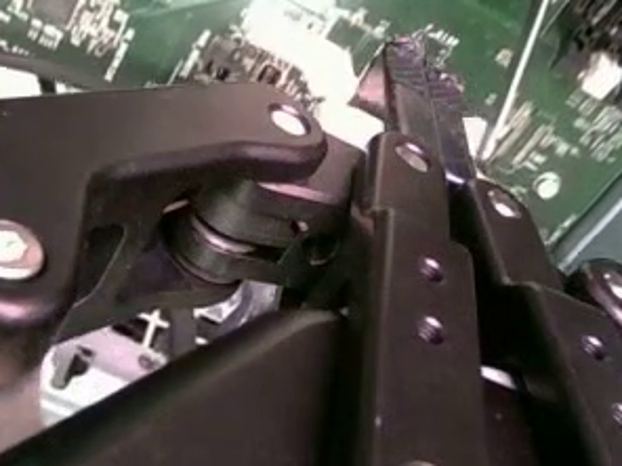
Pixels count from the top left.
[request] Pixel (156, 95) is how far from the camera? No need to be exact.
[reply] 10 cm
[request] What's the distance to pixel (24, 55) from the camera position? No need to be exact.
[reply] 22 cm
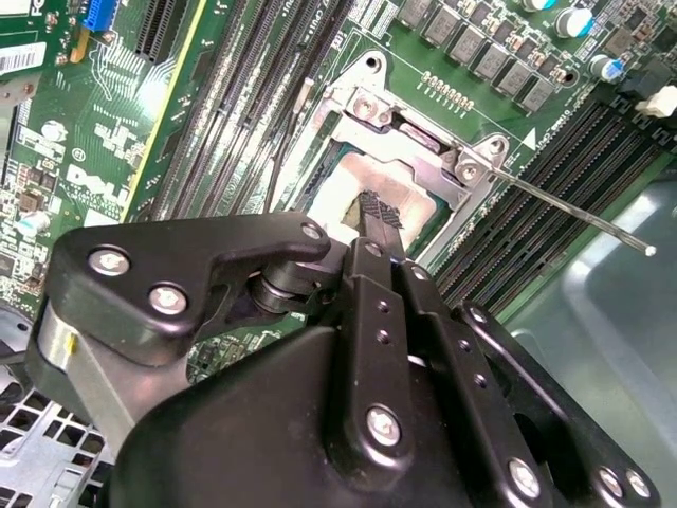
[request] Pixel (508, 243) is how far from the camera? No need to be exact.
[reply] 18 cm
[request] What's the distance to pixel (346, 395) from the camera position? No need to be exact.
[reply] 7 cm
